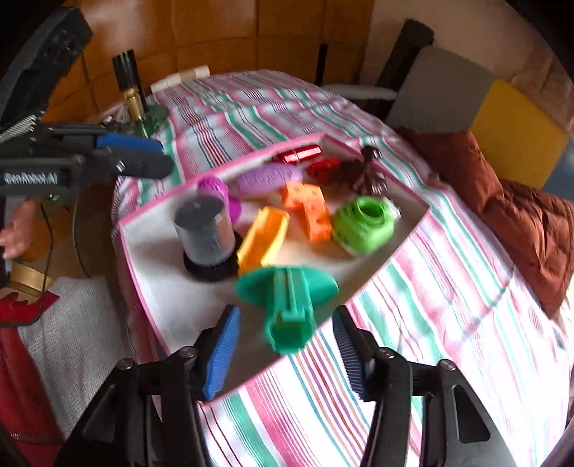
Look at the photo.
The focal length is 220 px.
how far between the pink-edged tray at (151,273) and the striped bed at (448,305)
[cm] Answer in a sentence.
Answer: From the pink-edged tray at (151,273) to the striped bed at (448,305) it is 30.8 cm.
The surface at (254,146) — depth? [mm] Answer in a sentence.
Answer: Looking through the camera, the surface at (254,146) is about 311 mm away.
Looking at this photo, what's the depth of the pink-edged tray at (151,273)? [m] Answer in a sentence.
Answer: The z-distance from the camera to the pink-edged tray at (151,273) is 0.179 m.
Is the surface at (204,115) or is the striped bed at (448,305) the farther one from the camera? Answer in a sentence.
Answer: In terms of distance to the camera, between the surface at (204,115) and the striped bed at (448,305) the larger belongs to the surface at (204,115).
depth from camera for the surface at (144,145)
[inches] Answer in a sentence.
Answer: Looking through the camera, the surface at (144,145) is about 5.3 in away.
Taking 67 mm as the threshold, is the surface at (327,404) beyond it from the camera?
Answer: Yes.
